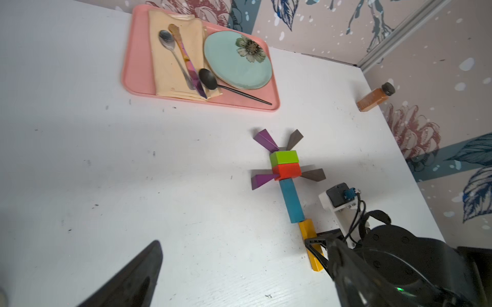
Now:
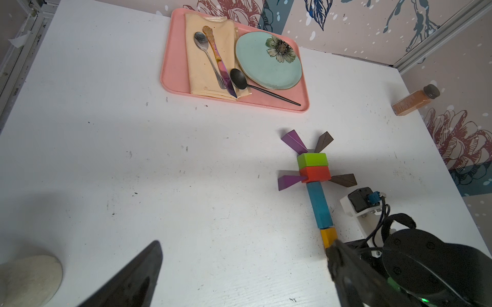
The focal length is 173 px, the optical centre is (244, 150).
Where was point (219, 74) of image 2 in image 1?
[188, 74]
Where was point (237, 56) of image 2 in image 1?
[206, 56]
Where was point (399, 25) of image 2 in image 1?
[360, 27]
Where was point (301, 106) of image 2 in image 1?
[272, 105]
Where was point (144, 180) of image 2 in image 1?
[106, 190]
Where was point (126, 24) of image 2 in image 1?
[80, 20]
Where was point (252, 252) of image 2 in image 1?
[226, 254]
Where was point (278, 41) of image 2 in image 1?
[248, 41]
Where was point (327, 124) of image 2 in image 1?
[298, 122]
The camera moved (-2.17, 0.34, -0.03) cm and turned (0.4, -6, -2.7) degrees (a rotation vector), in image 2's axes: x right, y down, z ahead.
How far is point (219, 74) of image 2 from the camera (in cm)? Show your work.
Match in image 1: (188, 74)
Lens distortion: small, but non-square pixels can throw off triangulation
Estimated depth ~ 43.1 cm
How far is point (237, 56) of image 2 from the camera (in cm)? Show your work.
Match in image 1: (206, 56)
Lens distortion: small, but non-square pixels can throw off triangulation
Estimated depth ~ 44.6 cm
